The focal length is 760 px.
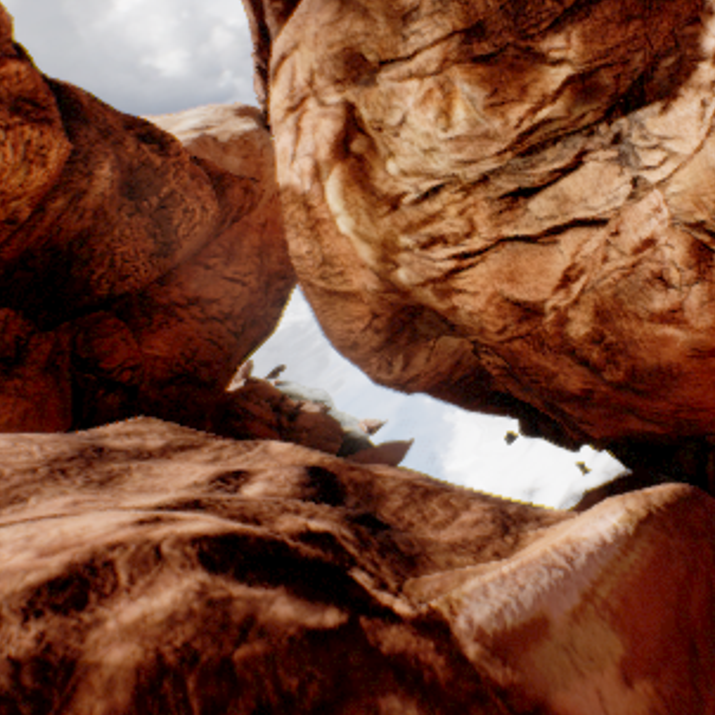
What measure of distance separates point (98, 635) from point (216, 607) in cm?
48

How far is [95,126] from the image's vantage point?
3582cm

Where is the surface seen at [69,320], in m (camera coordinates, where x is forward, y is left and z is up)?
(39.34, 13.23, 2.11)

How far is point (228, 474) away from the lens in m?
6.14

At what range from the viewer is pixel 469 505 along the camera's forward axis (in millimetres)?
6148

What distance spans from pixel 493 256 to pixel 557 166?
3116mm

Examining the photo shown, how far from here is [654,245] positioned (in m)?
18.1

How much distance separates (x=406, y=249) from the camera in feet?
75.7

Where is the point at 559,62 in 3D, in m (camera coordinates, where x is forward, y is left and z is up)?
(19.48, -5.60, 8.18)

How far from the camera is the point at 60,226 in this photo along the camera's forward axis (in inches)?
1395

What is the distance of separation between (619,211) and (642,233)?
0.86m

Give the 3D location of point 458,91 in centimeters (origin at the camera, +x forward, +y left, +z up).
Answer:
(2109, -296, 780)

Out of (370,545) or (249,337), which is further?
(249,337)

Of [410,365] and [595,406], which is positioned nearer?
[595,406]

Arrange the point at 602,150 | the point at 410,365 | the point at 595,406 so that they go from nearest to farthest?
the point at 602,150 < the point at 595,406 < the point at 410,365

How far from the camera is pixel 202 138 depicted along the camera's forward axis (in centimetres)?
4364

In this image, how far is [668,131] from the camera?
58.2 feet

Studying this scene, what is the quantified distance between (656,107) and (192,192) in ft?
83.8

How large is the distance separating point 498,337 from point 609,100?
752 cm

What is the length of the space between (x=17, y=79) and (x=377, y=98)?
15.6 m

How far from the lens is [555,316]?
20.4 m

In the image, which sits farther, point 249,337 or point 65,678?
point 249,337

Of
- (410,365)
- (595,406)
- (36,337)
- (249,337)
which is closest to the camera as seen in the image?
(595,406)
